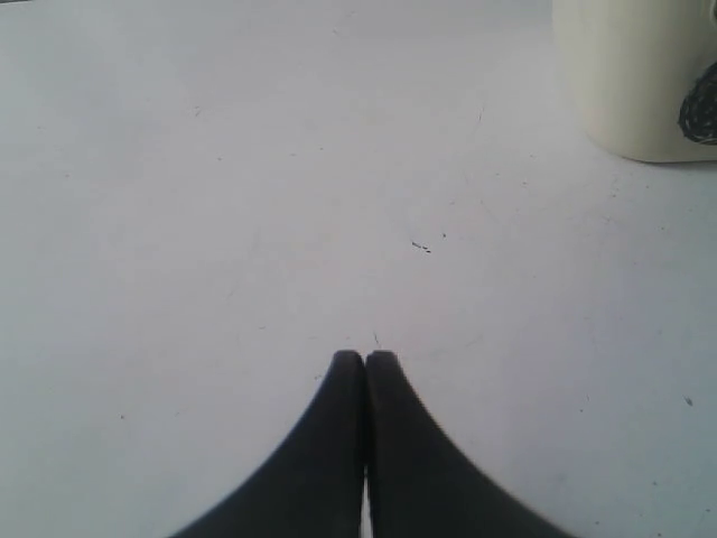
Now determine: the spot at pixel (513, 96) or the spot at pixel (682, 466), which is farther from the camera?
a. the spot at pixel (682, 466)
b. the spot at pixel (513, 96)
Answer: b
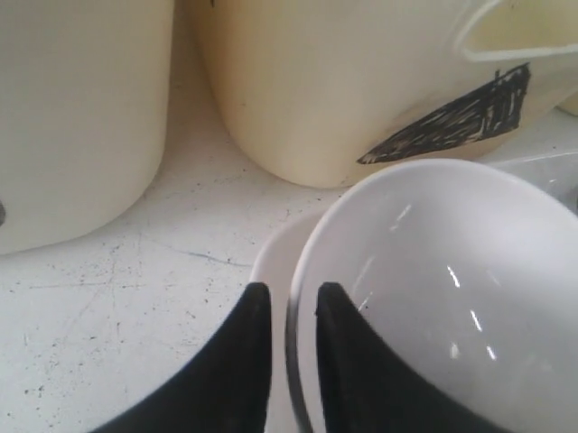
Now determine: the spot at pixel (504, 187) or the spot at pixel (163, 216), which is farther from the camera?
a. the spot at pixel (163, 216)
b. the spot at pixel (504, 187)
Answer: a
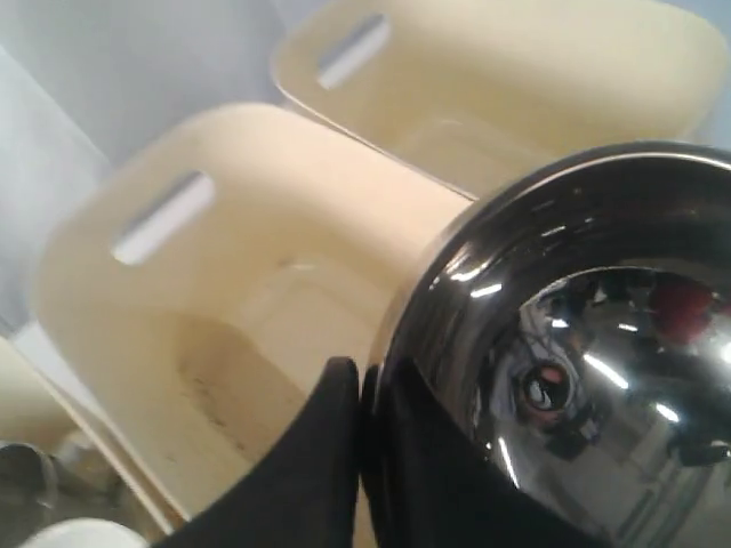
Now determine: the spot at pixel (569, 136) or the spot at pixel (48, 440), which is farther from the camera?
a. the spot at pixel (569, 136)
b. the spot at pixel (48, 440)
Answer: a
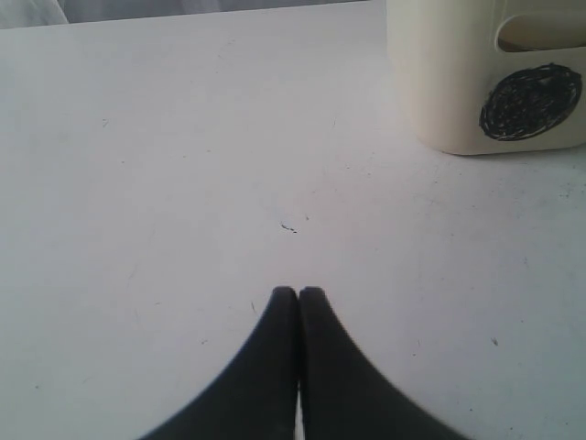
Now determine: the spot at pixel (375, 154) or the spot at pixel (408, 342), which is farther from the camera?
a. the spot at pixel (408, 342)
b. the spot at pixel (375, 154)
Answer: b
